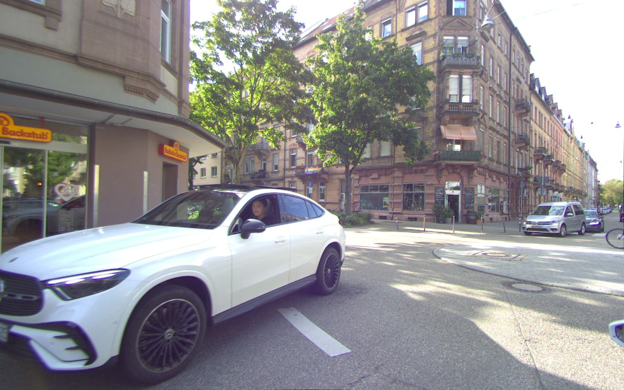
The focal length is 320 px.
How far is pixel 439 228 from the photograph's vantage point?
18.9 meters

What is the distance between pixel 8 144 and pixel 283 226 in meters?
6.49

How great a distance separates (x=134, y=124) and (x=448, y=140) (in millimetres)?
23643

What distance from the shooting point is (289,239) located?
4133 millimetres

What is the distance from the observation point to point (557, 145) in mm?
57579

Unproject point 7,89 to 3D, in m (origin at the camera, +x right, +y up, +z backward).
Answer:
(-5.04, 1.71, -5.26)

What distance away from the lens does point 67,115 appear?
21.8ft

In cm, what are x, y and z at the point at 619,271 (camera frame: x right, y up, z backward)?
(609, -142, -639)

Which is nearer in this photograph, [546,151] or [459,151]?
[459,151]

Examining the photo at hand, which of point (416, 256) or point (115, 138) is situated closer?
point (115, 138)

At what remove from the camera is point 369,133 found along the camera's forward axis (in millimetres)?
22975

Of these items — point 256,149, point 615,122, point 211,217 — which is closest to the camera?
point 211,217

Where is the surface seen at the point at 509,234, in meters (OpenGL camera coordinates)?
(9.37, -1.72, -15.37)

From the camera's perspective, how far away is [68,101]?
5.85 meters

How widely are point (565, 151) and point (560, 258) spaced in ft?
249

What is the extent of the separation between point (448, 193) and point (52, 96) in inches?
1137

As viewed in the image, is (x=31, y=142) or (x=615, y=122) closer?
(x=31, y=142)

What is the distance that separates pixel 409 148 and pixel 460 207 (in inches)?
307

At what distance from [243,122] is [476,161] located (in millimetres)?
18434

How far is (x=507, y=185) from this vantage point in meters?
32.5

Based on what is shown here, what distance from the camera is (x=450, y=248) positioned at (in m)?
9.49

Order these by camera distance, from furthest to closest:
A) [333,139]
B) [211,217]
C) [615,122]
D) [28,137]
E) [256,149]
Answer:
1. [256,149]
2. [615,122]
3. [333,139]
4. [28,137]
5. [211,217]

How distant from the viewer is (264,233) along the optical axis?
3750mm
